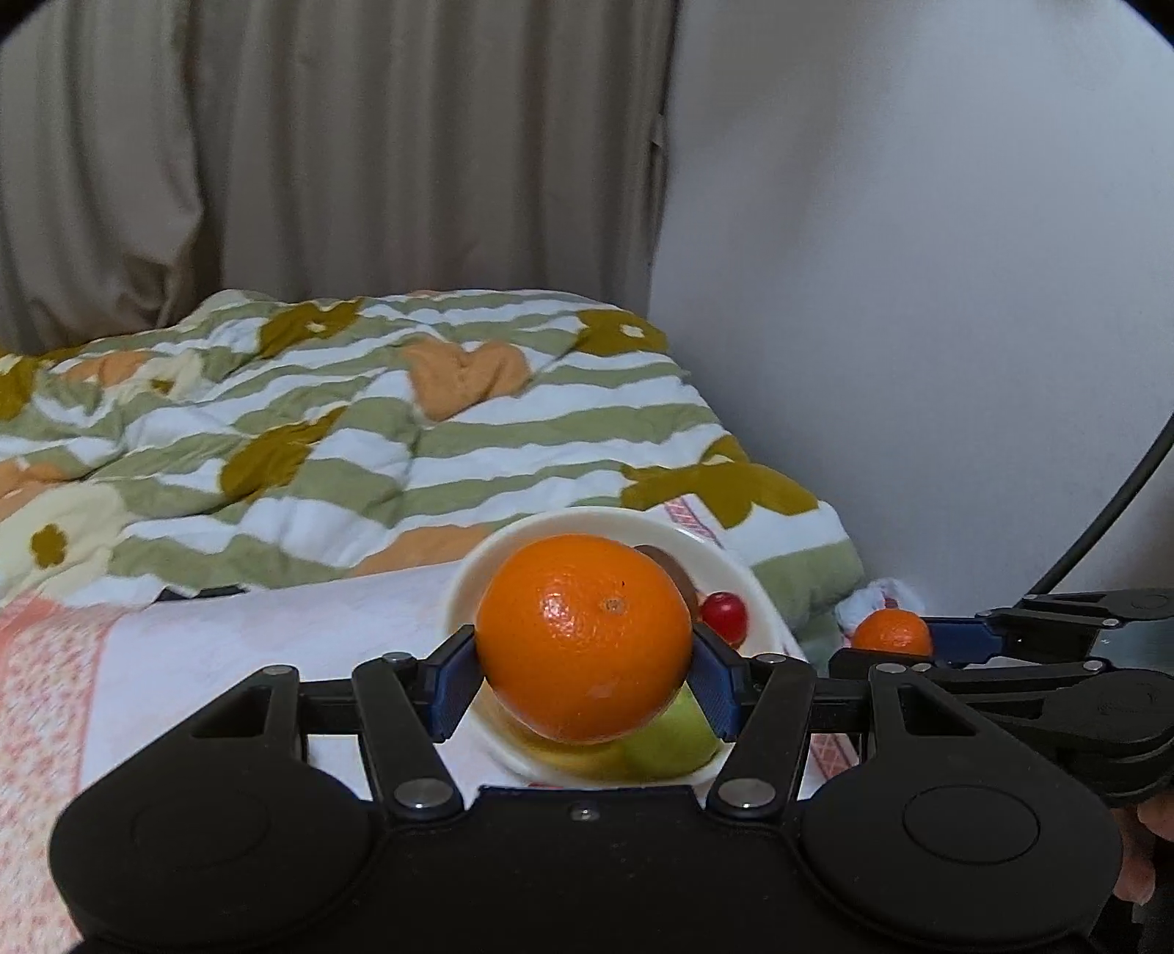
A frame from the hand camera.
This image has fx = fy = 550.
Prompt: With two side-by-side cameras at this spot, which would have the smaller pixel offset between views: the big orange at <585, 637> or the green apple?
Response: the green apple

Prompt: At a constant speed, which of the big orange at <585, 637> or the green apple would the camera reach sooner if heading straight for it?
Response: the big orange

